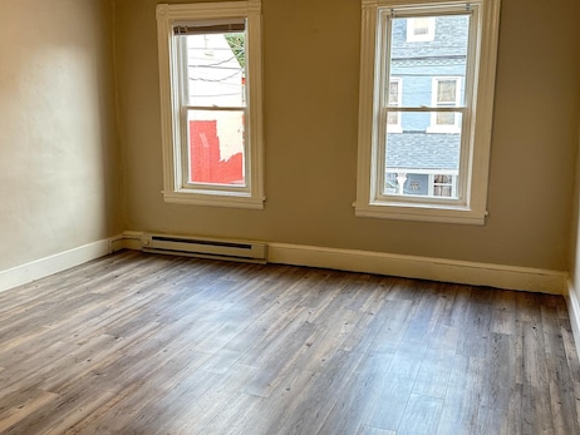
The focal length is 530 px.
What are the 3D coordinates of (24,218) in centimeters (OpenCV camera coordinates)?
(-202, 1, 403)

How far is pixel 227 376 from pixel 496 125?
2.58m

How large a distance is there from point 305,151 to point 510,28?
1775 millimetres

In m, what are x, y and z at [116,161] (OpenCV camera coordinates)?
(-1.62, -0.53, 4.91)

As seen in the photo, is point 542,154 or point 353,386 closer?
point 353,386

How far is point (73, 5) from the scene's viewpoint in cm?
425

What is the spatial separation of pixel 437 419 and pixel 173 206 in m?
3.25

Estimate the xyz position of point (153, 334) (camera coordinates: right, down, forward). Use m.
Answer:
(-0.81, 0.69, 3.18)

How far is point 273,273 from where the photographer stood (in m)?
4.33

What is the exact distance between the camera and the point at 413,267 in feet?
13.7

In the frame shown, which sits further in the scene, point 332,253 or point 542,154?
point 332,253

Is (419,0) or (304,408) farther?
(419,0)

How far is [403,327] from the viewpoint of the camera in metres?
3.26

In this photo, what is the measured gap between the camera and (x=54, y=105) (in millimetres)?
4191

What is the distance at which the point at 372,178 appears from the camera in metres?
4.18

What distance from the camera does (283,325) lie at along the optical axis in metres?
3.30

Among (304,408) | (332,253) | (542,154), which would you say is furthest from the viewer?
(332,253)

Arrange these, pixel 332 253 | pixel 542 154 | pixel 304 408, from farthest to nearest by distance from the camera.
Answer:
pixel 332 253, pixel 542 154, pixel 304 408

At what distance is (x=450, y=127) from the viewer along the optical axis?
13.0 feet

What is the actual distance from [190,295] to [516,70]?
2.83 meters

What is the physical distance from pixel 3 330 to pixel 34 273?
0.99 metres

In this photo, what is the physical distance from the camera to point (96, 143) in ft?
15.3

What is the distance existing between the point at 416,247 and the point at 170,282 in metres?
1.95
